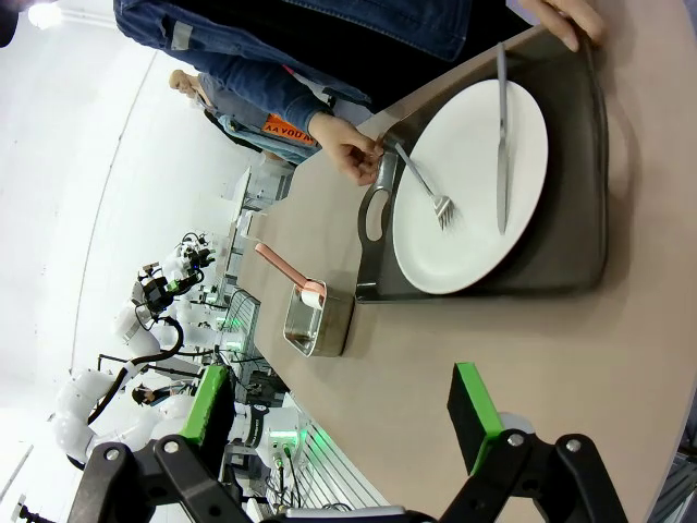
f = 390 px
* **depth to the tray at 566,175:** 12.3 in
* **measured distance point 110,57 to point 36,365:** 153.0 in
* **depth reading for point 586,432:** 9.6 in
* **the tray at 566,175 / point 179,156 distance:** 188.6 in
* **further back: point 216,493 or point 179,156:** point 179,156
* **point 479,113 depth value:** 16.8 in
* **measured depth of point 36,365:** 142.7 in
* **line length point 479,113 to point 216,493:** 18.0 in
